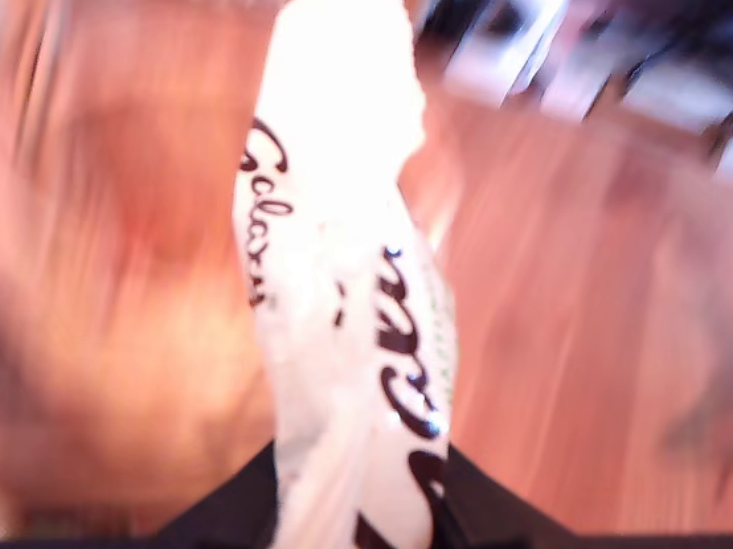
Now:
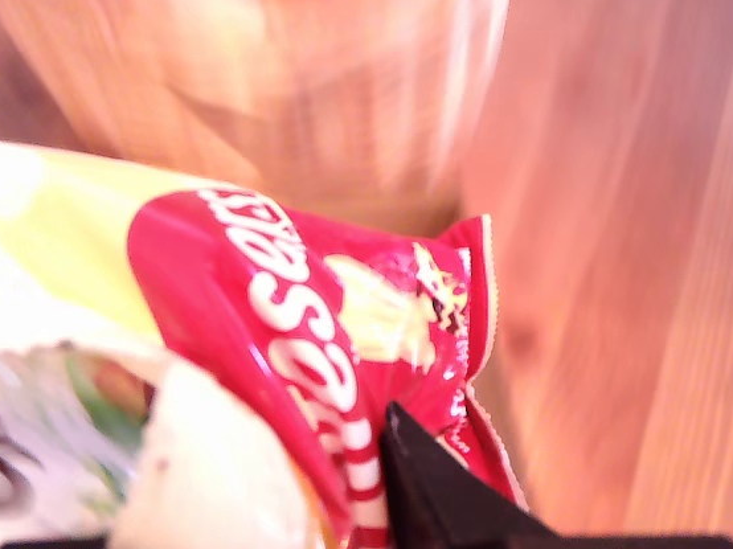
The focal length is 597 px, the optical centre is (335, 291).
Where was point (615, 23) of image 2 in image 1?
[537, 297]
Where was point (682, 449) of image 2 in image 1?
out of view
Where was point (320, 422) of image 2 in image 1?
moved
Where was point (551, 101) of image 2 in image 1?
[483, 364]
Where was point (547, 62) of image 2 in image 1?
[478, 331]
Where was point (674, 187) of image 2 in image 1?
[599, 445]
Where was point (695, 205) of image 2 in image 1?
[620, 463]
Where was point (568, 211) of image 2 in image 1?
[502, 467]
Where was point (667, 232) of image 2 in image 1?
[596, 489]
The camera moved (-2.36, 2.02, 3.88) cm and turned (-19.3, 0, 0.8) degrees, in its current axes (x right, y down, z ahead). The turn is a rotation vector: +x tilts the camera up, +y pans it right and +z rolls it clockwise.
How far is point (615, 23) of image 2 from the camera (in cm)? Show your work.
Match in image 1: (537, 297)
Lens distortion: small
Corrected for the turn = (537, 297) rotated by (19.3, 0, -0.8) degrees = (547, 86)
Shift in x = 547 - 615 = -68 px
Pixels from centre = 547 - 335 = 212 px
Depth = (focal length * move right - pixels from centre * move ahead) / shift = (597 * (-2.36) - 212 * 3.88) / (-68) = (-1408.92 - 822.56) / (-68) = -2231.48 / (-68) = 32.8 cm
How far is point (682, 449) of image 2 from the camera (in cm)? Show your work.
Match in image 1: out of view, so can't triangulate
Depth by eye ≈ 25.3 cm
